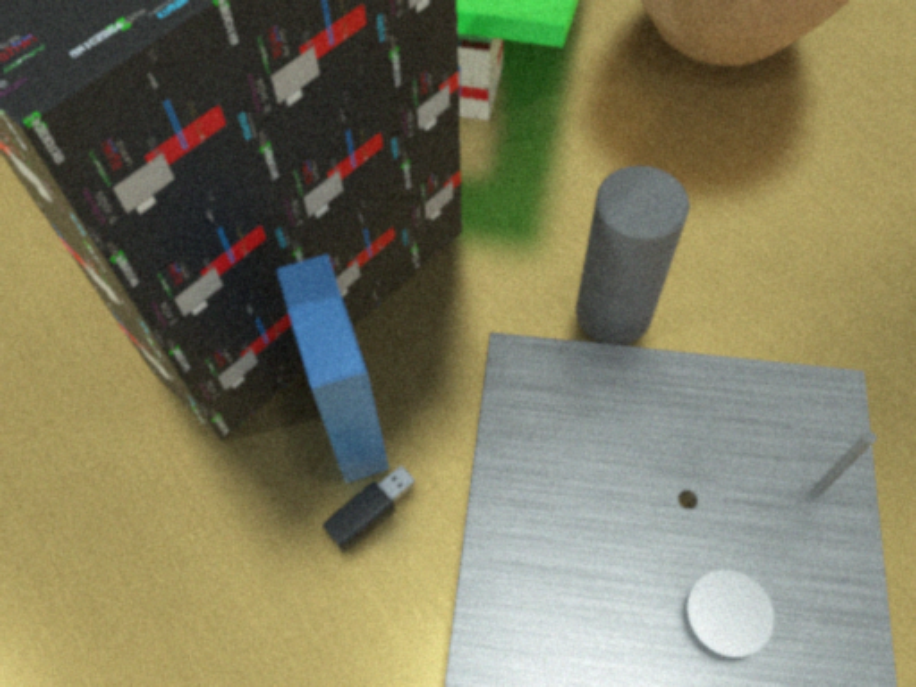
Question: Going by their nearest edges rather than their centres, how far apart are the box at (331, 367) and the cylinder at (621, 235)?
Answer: 9.6 centimeters

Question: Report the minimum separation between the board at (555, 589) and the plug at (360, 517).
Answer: 2.1 centimeters

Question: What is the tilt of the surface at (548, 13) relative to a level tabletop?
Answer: 25 deg

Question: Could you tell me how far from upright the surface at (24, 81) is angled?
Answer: 90 deg

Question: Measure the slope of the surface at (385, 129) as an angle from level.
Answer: 90 deg

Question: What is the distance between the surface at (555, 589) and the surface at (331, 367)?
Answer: 11.5 centimeters

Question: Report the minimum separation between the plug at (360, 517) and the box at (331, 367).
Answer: 0.4 centimeters

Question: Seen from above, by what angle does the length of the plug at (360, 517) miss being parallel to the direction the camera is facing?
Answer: 50 deg

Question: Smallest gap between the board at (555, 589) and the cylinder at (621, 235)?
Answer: 0.6 centimeters

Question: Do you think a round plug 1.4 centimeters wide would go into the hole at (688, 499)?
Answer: no

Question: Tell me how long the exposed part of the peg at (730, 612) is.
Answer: 0.9 centimeters

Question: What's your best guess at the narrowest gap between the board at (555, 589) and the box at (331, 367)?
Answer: 3.3 centimeters

